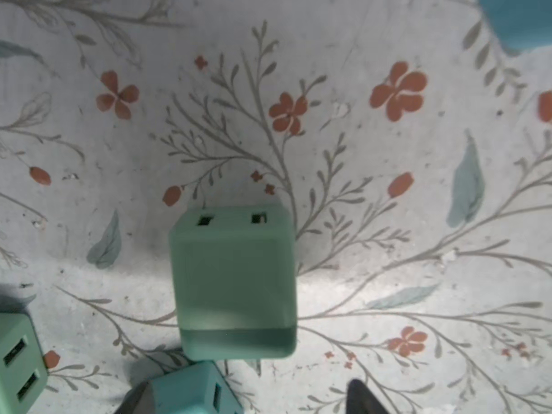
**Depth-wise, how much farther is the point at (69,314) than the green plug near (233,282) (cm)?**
3.0 cm

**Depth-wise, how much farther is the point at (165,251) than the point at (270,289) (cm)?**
2.2 cm

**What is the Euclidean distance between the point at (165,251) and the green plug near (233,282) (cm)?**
3.9 cm

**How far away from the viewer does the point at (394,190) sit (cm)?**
11.5 cm

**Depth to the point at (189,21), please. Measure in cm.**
9.6 cm

